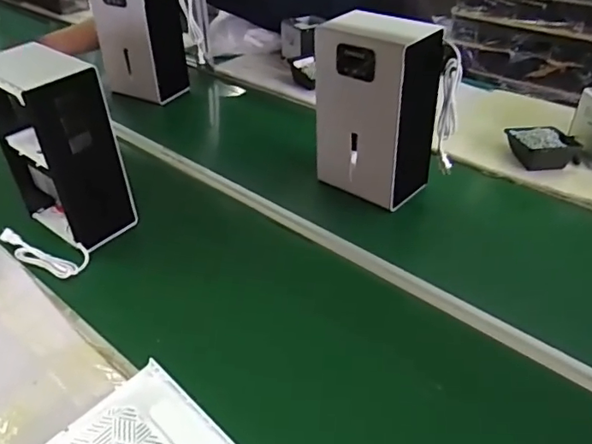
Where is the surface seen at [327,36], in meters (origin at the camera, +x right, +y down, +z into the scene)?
(0.059, -0.354, 1.036)

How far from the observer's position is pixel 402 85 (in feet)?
3.17

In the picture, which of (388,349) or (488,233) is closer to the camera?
(388,349)

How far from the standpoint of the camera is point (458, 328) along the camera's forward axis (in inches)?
33.88

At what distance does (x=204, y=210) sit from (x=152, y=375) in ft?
1.83

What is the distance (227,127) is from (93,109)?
3.007 feet

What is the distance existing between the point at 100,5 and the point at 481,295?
1321 mm

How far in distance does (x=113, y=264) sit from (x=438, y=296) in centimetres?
63.2

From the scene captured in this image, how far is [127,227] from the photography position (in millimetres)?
1119

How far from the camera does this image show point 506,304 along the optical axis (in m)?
1.46

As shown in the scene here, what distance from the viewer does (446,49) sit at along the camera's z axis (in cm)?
105.0

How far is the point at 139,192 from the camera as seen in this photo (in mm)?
1128

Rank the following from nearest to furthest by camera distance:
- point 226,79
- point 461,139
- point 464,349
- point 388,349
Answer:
point 464,349, point 388,349, point 461,139, point 226,79

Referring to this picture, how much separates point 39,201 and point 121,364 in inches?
19.98

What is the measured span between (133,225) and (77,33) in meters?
0.87

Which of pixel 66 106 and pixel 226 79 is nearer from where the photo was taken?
pixel 66 106

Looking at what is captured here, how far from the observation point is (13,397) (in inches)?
31.78

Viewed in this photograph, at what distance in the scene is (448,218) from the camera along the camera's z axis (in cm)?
139.8

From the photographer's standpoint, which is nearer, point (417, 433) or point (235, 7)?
point (417, 433)

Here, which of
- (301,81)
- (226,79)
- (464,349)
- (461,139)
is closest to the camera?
(464,349)

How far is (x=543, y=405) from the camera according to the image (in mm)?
698

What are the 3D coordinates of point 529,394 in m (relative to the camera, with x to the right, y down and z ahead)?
(0.306, 0.226, 0.721)

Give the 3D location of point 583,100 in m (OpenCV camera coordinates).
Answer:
(0.628, -0.265, 1.199)
